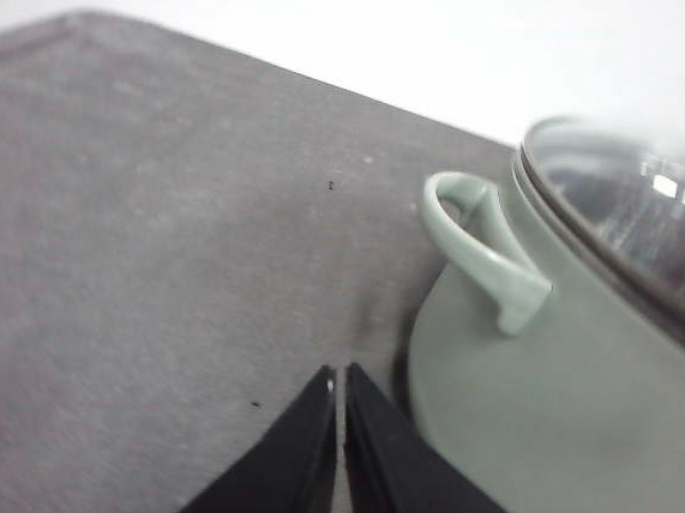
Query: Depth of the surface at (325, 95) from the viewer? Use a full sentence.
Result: The range from the camera to the surface at (325, 95) is 67.0 cm.
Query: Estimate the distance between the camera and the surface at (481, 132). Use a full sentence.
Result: The surface at (481, 132) has a depth from the camera of 72.8 cm.
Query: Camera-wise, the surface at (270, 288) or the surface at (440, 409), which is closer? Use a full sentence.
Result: Between the surface at (270, 288) and the surface at (440, 409), the lens is nearest to the surface at (440, 409).
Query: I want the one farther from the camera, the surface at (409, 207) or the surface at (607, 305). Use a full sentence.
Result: Of the surface at (409, 207) and the surface at (607, 305), the camera is farther from the surface at (409, 207).
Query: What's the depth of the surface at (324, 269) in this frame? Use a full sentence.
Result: The surface at (324, 269) has a depth from the camera of 36.9 cm.
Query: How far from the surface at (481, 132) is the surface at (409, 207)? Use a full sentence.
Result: The surface at (409, 207) and the surface at (481, 132) are 30.0 cm apart.
